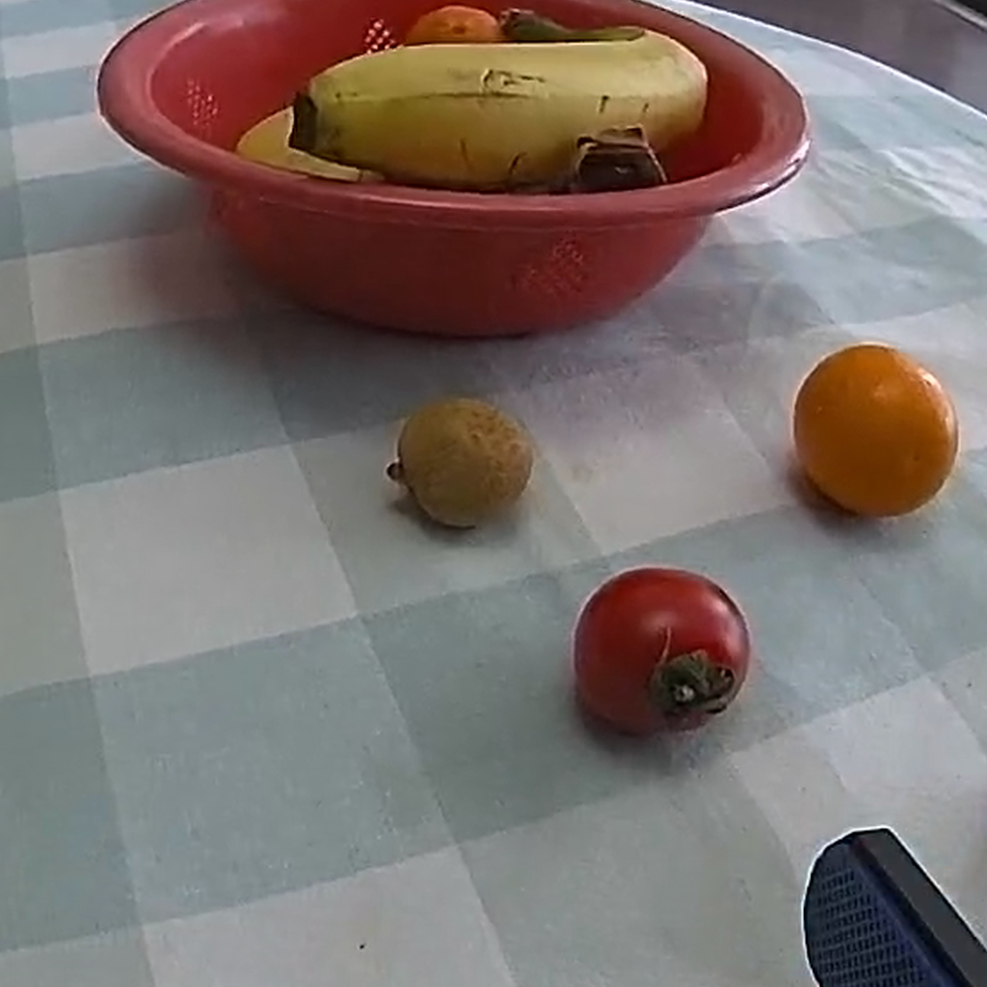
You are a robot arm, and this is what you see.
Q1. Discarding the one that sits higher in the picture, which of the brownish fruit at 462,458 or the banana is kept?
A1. the brownish fruit

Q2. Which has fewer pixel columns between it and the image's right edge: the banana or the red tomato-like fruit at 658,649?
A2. the red tomato-like fruit

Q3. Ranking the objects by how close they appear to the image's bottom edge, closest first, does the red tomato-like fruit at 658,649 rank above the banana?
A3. yes

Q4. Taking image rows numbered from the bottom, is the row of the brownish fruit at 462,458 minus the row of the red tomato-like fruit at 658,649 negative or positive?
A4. positive

